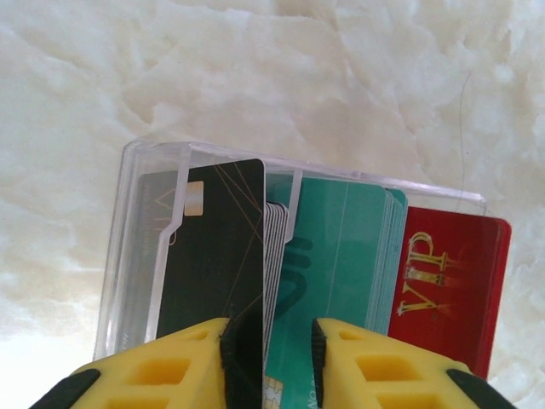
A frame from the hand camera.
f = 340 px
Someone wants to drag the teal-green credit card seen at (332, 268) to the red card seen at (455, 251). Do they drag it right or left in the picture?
right

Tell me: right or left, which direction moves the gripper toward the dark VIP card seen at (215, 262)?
left

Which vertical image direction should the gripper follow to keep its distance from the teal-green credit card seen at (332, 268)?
down

